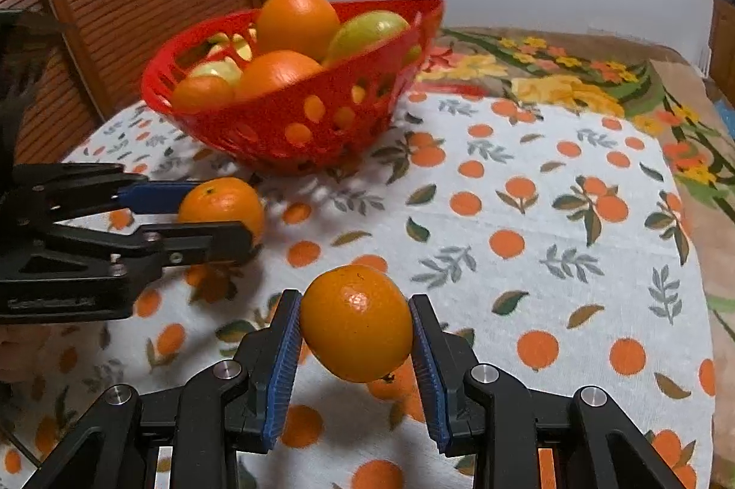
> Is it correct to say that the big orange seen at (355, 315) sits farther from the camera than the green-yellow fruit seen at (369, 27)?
no
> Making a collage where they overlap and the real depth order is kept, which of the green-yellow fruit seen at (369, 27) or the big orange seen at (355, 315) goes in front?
the big orange
